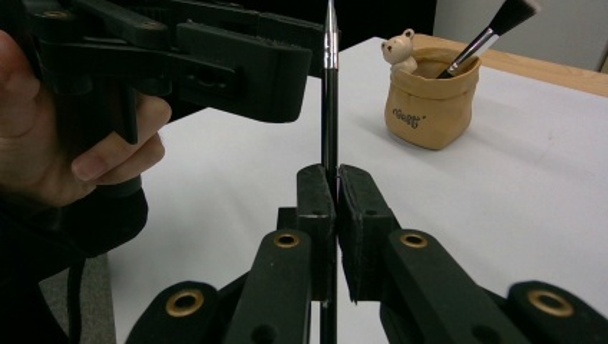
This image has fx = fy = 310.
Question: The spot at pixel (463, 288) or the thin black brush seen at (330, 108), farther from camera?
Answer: the thin black brush seen at (330, 108)

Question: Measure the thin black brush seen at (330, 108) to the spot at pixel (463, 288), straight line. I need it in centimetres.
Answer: around 5.7 centimeters

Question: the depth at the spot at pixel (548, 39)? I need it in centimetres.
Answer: around 119.5 centimeters

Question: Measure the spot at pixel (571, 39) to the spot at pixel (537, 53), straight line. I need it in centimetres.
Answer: around 11.6 centimeters

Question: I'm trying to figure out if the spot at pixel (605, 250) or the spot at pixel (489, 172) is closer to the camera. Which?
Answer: the spot at pixel (605, 250)

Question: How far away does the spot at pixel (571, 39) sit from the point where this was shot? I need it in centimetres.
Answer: around 114.3 centimeters

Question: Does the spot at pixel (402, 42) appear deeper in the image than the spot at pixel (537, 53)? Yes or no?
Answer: no

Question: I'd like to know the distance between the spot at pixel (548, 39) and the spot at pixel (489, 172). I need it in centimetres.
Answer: around 131.1 centimeters

